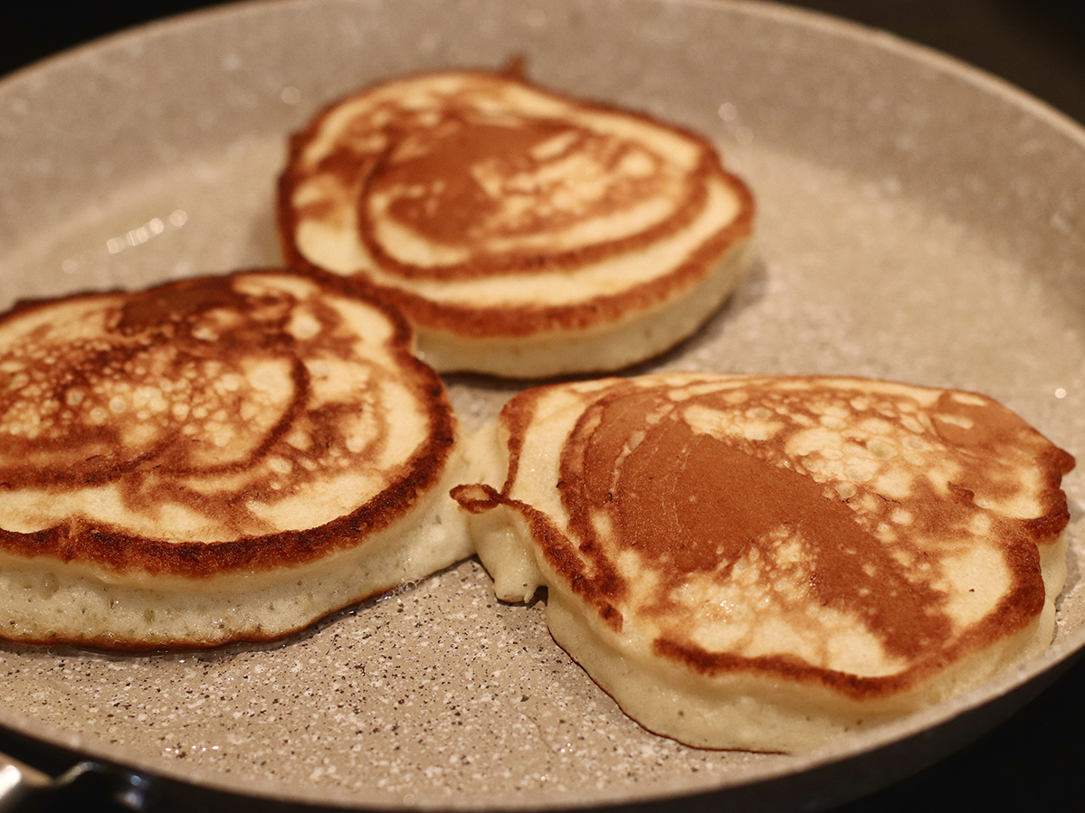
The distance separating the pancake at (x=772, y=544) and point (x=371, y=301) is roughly 10.5 cm.
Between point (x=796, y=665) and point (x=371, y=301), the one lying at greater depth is point (x=371, y=301).
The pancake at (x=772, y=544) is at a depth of 29.6 cm.
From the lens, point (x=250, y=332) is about 34.5 cm away.
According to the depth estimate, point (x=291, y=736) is 29.6 cm from the camera.
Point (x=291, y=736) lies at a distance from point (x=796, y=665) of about 8.4 cm.
